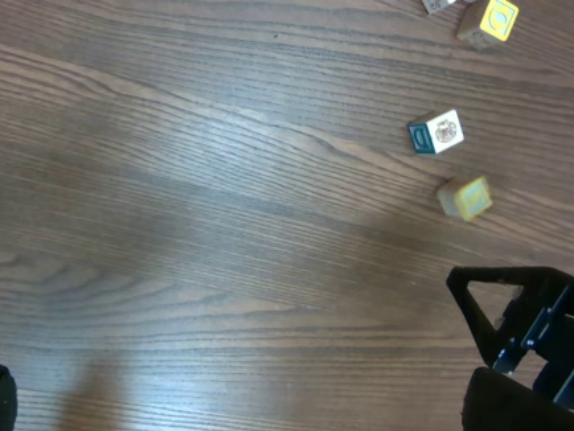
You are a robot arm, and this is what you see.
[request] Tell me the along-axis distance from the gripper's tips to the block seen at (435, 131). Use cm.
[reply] 30.8
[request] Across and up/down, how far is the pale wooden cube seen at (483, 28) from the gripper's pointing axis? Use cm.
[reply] right: 21.4, up: 7.4
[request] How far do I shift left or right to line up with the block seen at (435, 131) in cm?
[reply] right: 17.7
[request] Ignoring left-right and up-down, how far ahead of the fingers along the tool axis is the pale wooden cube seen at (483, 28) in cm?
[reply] 33.7
